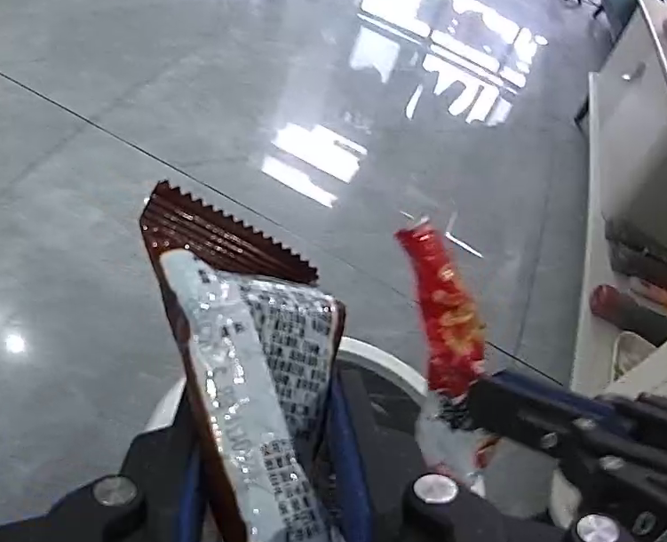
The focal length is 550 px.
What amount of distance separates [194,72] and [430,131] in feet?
1.65

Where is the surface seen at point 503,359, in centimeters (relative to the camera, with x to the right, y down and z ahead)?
(26.5, 13.7, 81.3)

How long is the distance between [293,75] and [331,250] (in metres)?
0.46

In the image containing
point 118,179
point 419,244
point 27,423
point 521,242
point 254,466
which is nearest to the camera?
point 254,466

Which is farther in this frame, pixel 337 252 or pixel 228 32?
pixel 228 32

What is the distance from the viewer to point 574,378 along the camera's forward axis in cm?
64.4

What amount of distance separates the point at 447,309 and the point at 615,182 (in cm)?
82.5

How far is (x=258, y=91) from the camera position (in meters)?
1.03

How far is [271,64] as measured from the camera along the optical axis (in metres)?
1.10

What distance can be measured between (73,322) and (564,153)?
1153 mm

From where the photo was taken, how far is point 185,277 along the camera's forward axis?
10.8 centimetres

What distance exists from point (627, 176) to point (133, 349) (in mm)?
812

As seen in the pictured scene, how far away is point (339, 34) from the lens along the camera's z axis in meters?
1.27

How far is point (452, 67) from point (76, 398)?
1.19m

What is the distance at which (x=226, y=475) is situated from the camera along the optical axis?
0.292 ft

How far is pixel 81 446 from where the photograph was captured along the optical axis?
0.55 meters

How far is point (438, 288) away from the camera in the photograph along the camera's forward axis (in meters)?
0.21

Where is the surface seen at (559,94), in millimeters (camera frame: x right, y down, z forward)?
(678, -507, 1458)

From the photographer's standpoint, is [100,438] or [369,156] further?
[369,156]

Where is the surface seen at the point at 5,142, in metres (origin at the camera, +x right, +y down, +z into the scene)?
(-0.542, -0.212, 0.773)

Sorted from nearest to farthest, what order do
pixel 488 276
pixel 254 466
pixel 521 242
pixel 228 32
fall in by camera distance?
pixel 254 466 < pixel 488 276 < pixel 521 242 < pixel 228 32

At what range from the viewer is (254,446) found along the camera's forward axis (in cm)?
9.3

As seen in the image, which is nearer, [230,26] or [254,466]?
[254,466]
